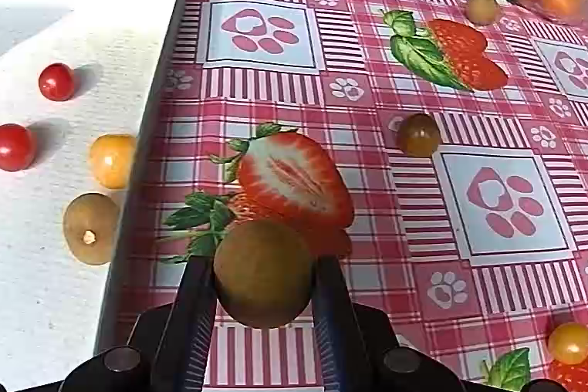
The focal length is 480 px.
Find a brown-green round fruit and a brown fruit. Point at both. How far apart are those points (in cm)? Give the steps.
Brown-green round fruit: pixel (261, 282), depth ≈ 10.8 cm
Brown fruit: pixel (90, 228), depth ≈ 16.8 cm
Offset in the image plane ≈ 6.4 cm
Depth offset = 16.8 − 10.8 = 6.0 cm
Distance = √(offset in the image plane² + depth offset²) = √(6.4² + 6.0²) = 8.8 cm
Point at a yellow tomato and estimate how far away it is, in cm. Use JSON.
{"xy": [569, 343], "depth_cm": 16.3}
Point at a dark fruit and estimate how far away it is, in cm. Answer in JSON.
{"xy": [418, 135], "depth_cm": 22.9}
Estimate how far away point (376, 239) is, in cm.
20.7
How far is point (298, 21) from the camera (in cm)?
30.6
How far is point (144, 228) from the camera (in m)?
0.199
